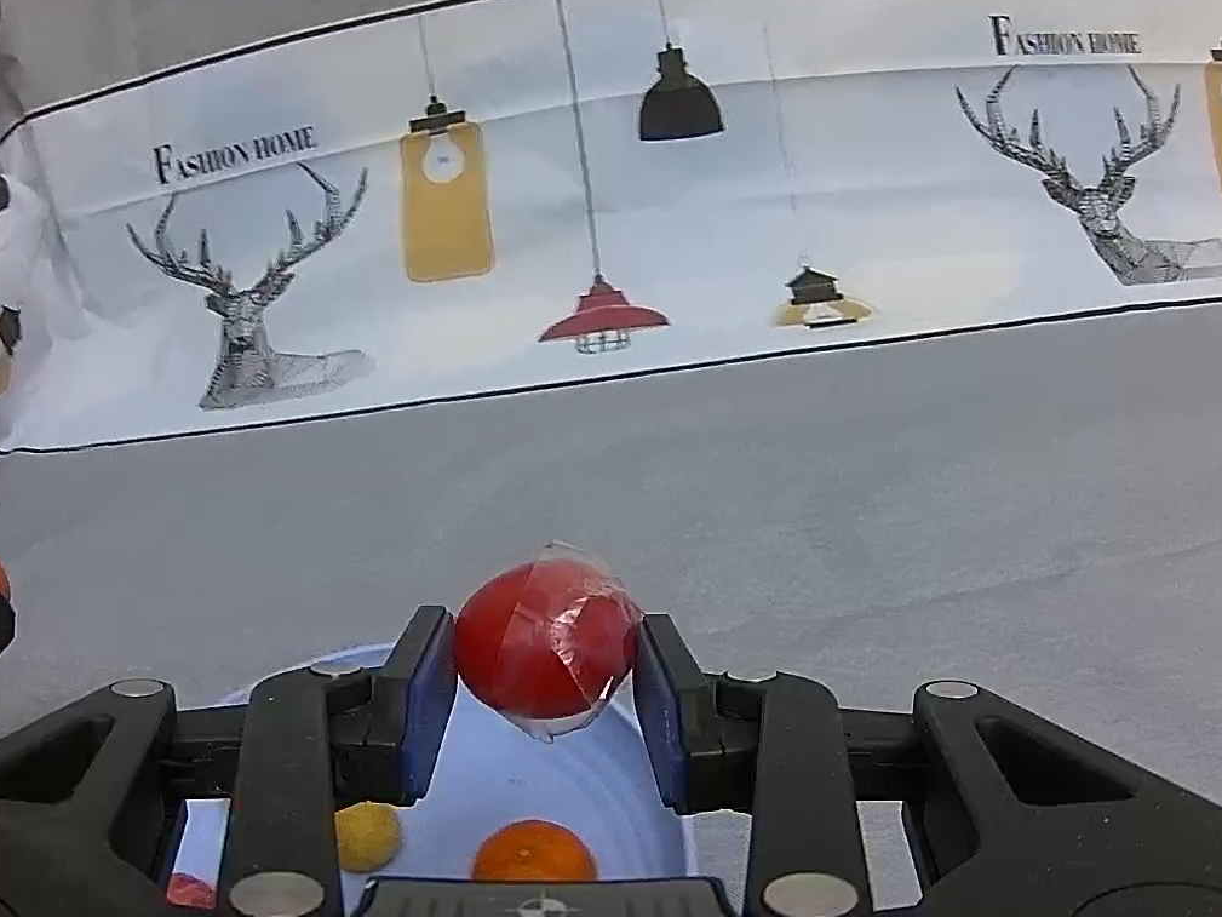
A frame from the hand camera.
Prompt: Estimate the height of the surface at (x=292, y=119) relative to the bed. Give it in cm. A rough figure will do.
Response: 15 cm.

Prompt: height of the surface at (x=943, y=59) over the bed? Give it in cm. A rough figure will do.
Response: 13 cm.

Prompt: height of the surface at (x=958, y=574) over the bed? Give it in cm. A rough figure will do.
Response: 0 cm.

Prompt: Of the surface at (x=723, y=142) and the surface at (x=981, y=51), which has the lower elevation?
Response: The surface at (x=723, y=142).

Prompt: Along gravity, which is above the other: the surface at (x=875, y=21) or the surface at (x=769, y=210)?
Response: The surface at (x=875, y=21).

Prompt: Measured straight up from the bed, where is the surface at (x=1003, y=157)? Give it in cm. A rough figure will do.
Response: 6 cm.

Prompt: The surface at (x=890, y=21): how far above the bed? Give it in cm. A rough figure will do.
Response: 16 cm.

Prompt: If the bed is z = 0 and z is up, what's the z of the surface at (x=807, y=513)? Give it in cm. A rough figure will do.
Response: 0 cm.

